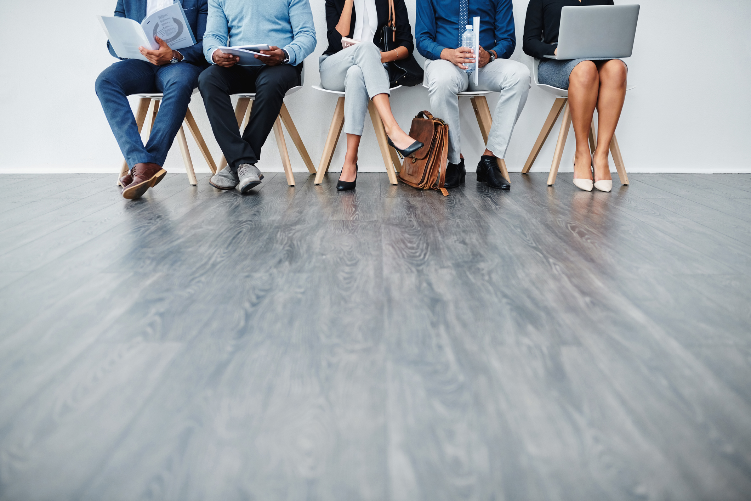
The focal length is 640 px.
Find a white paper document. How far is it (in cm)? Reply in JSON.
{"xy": [476, 47], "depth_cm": 280.0}
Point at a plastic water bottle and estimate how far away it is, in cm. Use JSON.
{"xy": [470, 44], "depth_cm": 288.1}
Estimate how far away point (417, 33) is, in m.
3.068
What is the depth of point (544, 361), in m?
1.352
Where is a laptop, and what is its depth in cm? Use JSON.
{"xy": [596, 32], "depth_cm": 273.0}
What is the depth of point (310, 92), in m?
3.434
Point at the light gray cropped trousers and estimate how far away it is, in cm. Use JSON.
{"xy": [488, 80], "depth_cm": 295.9}
